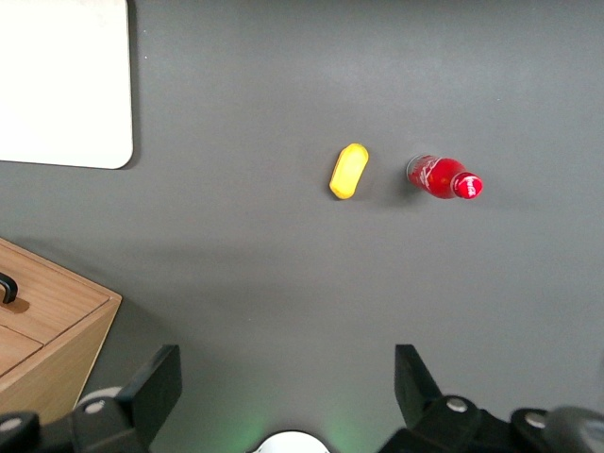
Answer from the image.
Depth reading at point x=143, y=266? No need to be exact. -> 24 in
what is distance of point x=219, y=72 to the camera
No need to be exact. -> 21 in
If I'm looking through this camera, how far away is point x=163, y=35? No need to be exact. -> 20 in
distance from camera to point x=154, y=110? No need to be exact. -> 21 in
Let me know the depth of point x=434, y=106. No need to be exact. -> 21 in
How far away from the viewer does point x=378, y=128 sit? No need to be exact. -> 21 in
